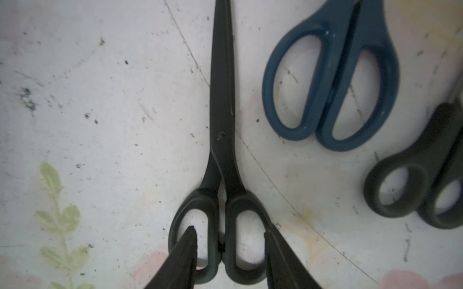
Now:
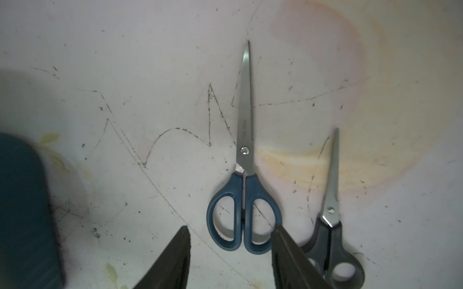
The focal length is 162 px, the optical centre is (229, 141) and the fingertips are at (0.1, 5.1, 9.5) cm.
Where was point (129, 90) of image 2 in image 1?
out of view
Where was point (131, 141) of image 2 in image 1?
out of view
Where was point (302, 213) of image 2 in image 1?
[418, 95]
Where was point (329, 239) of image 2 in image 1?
[459, 136]
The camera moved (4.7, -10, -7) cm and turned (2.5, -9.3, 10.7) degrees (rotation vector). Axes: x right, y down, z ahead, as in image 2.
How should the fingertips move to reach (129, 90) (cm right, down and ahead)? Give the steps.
In image 1: out of view, so can't triangulate
Estimated depth ≈ 15.1 cm
Right of the camera ≈ -9.3 cm
Down from the camera ≈ -4.4 cm
From the fingertips = (right, down, depth) − fingertips = (-9.3, -4.4, 15.1) − (0.1, 5.1, 9.5) = (-9.4, -9.5, 5.6) cm
Between the fingers? no
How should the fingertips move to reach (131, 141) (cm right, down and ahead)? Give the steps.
In image 1: out of view, so can't triangulate
Estimated depth ≈ 16.1 cm
Right of the camera = (x − centre x) × depth ÷ focal length = (131 − 229) × 16.1 ÷ 162 = -9.7 cm
Down from the camera = (y − centre y) × depth ÷ focal length = (141 − 141) × 16.1 ÷ 162 = 0.0 cm
From the fingertips = (right, down, depth) − fingertips = (-9.7, 0.0, 16.1) − (0.1, 5.1, 9.5) = (-9.8, -5.1, 6.6) cm
Between the fingers? no
